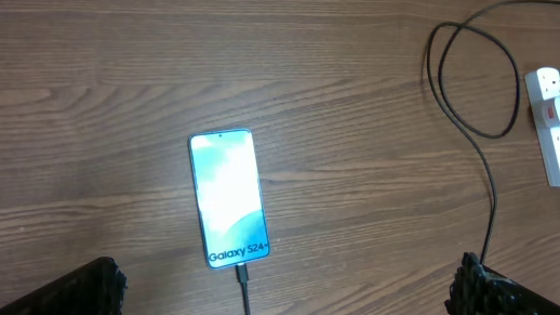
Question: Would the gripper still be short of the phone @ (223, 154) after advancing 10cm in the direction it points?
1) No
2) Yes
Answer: 2)

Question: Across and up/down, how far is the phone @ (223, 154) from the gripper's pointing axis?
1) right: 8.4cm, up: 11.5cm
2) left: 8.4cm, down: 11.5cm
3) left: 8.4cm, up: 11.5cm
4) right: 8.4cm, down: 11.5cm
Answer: 2)

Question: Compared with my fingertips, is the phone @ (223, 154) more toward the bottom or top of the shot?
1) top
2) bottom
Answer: 1)

